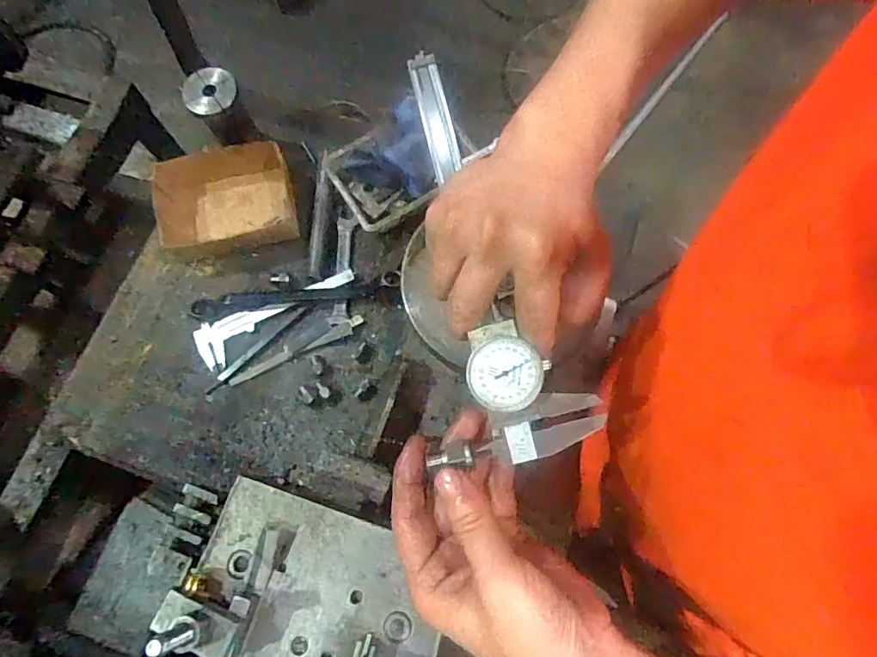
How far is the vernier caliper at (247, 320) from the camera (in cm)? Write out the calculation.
Edge pixels: (206, 367), (349, 269)
Real size across the view ≈ 21.1 cm
Size in pixels = √((349 - 206)² + (367 - 269)²) = 173 px
Focal length ≈ 530 px
Depth = focal length × real size / size in pixels = 530 × 21.1 / 173 = 64.6 cm
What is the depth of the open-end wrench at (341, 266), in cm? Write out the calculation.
Edge pixels: (348, 217), (339, 323)
Real size across the view ≈ 13.3 cm
Size in pixels = √((348 - 339)² + (323 - 217)²) = 106 px
Depth = focal length × real size / size in pixels = 530 × 13.3 / 106 = 66.5 cm
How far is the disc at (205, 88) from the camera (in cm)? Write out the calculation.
Edge pixels: (180, 90), (237, 90)
Real size across the view ≈ 6.8 cm
Size in pixels = 237 - 180 = 57 px
Depth = focal length × real size / size in pixels = 530 × 6.8 / 57 = 63.2 cm
